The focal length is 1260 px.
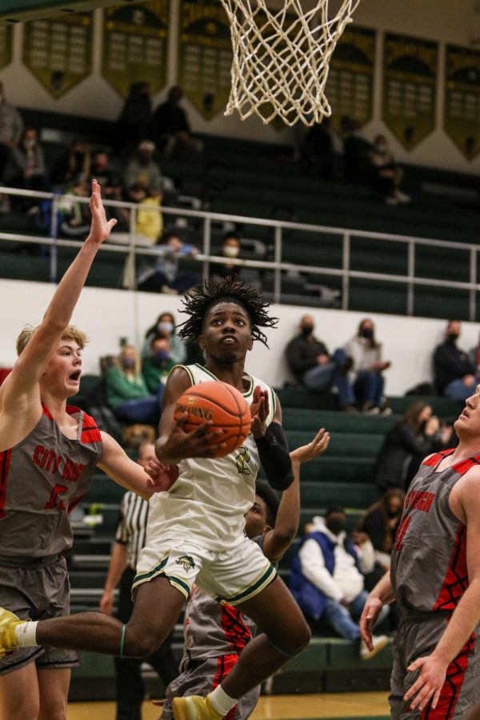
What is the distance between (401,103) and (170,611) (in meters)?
17.4

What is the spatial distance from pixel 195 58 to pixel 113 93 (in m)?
1.62

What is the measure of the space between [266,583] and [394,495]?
644 centimetres

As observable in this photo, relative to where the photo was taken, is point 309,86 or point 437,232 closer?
point 309,86

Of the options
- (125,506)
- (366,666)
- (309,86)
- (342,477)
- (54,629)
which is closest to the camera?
(54,629)

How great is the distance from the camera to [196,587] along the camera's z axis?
6.16 meters

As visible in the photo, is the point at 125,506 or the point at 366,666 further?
the point at 366,666

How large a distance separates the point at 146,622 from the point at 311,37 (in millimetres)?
3743

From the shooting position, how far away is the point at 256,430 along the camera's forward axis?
532 cm

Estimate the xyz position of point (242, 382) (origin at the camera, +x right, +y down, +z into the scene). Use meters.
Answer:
(0.01, 0.10, 5.64)

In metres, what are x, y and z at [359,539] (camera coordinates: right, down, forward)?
(1.09, 1.64, 11.54)

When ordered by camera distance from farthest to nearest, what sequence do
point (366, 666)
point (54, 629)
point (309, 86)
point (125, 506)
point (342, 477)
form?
point (342, 477)
point (366, 666)
point (125, 506)
point (309, 86)
point (54, 629)

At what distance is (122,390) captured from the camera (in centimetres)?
1243

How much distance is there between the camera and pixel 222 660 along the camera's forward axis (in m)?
5.85

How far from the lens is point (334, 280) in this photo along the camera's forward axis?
17.2 m

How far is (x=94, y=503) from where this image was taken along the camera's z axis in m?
11.8

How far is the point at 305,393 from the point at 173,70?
689 centimetres

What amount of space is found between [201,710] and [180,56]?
1516cm

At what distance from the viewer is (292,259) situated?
16781 millimetres

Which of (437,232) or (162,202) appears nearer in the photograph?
(162,202)

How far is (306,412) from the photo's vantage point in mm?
13898

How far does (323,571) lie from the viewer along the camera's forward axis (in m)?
10.9

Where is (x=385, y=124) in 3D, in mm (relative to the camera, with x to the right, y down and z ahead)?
(2431, -3944, 21141)
